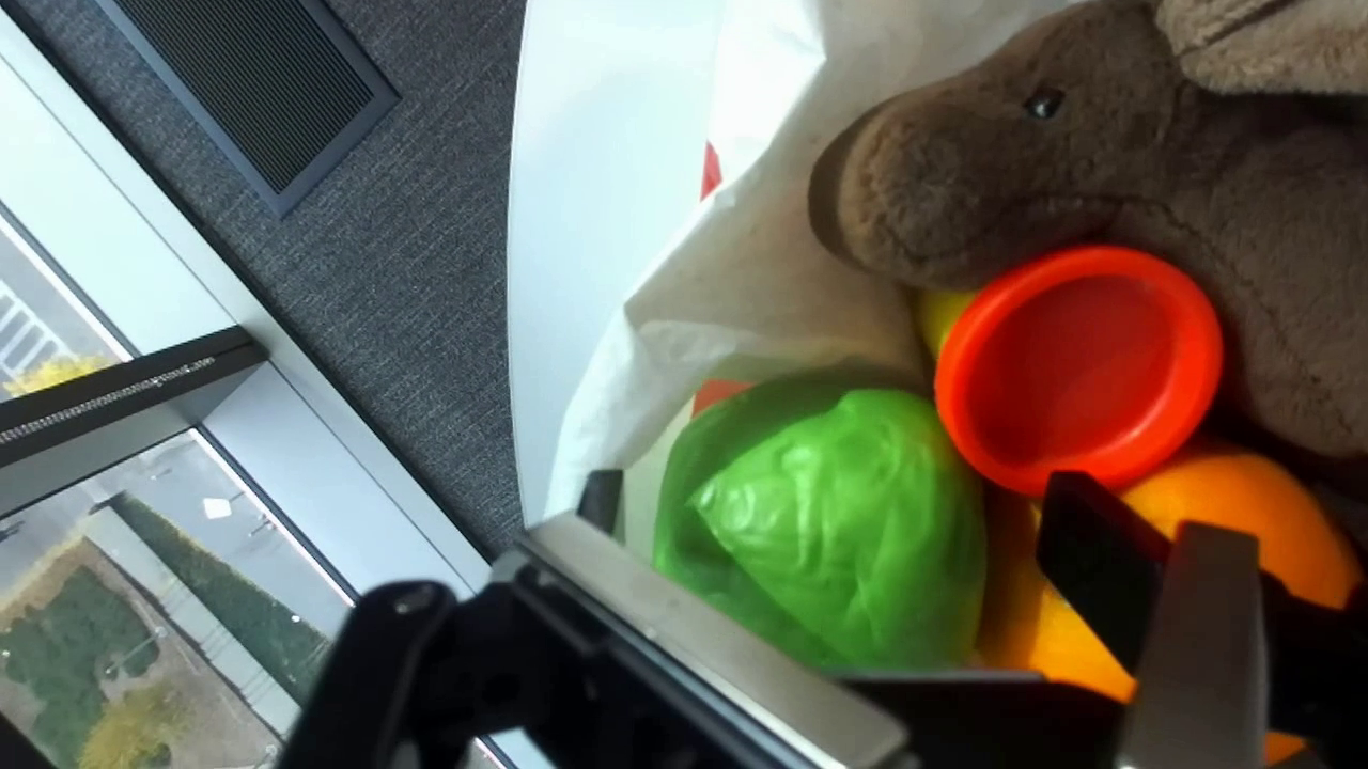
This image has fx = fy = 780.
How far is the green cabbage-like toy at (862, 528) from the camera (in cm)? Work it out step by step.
Physical size ≈ 6.8 cm
Edges: (661, 501), (986, 546)
Size in pixels = sqrt((986 - 661)^2 + (546 - 501)^2) = 328 px
Distance = focal length * physical size / size in pixels = 780 * 6.8 / 328 = 16.2 cm
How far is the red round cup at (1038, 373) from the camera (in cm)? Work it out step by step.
Physical size ≈ 5.2 cm
Edges: (935, 384), (1221, 354)
Size in pixels = sqrt((1221 - 935)^2 + (384 - 354)^2) = 288 px
Distance = focal length * physical size / size in pixels = 780 * 5.2 / 288 = 14.1 cm
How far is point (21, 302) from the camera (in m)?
1.115
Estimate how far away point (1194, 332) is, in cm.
14.4
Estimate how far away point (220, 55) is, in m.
0.976
